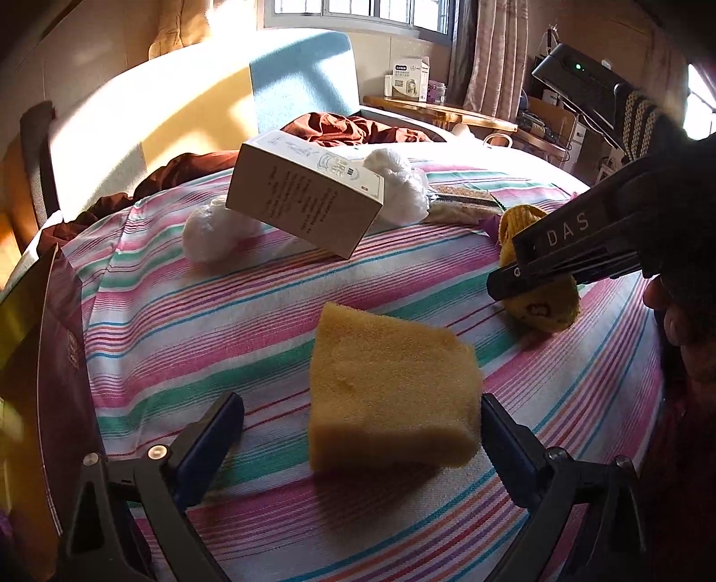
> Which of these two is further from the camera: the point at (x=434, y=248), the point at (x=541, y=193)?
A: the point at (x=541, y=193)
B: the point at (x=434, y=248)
A
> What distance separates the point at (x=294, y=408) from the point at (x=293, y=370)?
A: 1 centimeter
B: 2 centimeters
B
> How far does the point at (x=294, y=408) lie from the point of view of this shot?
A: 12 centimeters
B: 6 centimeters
A
